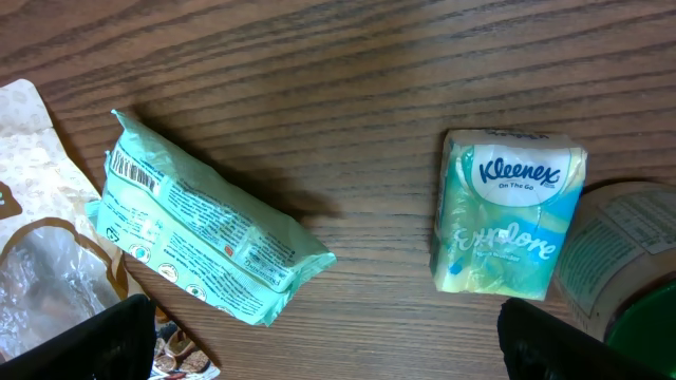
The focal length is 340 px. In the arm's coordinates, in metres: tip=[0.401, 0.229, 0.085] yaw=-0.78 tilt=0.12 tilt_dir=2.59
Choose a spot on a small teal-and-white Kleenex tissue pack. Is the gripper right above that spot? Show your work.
Small teal-and-white Kleenex tissue pack: at (512, 172)
Where the gripper would land: (356, 180)
Offset right in the image ~ 0.062 m
Offset up in the image ~ 0.019 m
Image right, in the arm's axes = (cos(yaw), sin(yaw)) = (cos(-0.78), sin(-0.78)) = (0.711, -0.703)
Image up, in the arm's axes = (-sin(yaw), cos(yaw)) = (0.703, 0.711)
Move = offset right * image right + offset up * image up = 0.062 * (0.711, -0.703) + 0.019 * (0.703, 0.711) = (0.057, -0.030) m
Goal = tip + move = (0.401, 0.229) + (0.057, -0.030) = (0.458, 0.199) m
Distance to move = sqrt(0.057**2 + (-0.030)**2) = 0.064 m
Lined up (within 0.02 m)? 0.064 >= 0.02, so no
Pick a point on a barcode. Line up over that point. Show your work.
Barcode: at (123, 165)
Where the gripper would land: (356, 180)
Offset right in the image ~ -0.110 m
Offset up in the image ~ 0.011 m
Image right, in the arm's axes = (cos(yaw), sin(yaw)) = (cos(-0.78), sin(-0.78)) = (0.711, -0.703)
Image up, in the arm's axes = (-sin(yaw), cos(yaw)) = (0.703, 0.711)
Move = offset right * image right + offset up * image up = -0.110 * (0.711, -0.703) + 0.011 * (0.703, 0.711) = (-0.070, 0.085) m
Goal = tip + move = (0.401, 0.229) + (-0.070, 0.085) = (0.331, 0.314) m
Distance to move = sqrt((-0.070)**2 + 0.085**2) = 0.110 m
Lined up before the move (within 0.02 m)? 0.110 >= 0.02, so no
